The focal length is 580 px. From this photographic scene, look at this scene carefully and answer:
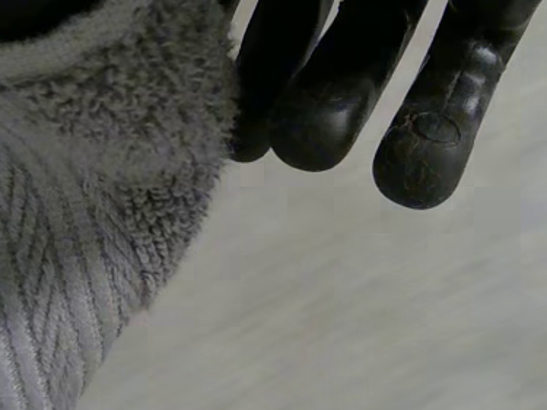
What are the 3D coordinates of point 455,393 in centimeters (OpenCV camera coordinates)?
(17.3, 18.0, 55.9)

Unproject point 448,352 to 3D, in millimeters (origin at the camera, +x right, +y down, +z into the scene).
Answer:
(167, 141, 562)

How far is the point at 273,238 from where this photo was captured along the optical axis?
56.6cm

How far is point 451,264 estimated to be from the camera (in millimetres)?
568

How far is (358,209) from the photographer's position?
0.570 m

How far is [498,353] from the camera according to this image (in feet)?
1.846

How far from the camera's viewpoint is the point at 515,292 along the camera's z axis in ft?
1.863

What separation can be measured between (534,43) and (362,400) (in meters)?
0.389

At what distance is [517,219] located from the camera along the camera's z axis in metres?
0.572

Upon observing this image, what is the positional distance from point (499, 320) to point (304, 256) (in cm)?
19.7

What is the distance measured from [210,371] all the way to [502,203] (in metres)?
0.326

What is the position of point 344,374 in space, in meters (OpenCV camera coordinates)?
(0.068, 0.163, 0.558)

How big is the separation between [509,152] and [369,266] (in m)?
0.177

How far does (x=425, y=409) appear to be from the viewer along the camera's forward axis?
55.7 cm

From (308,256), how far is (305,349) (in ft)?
0.296

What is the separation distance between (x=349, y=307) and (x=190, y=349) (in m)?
0.159

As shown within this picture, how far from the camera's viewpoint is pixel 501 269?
56.9 cm

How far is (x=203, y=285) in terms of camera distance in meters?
0.560
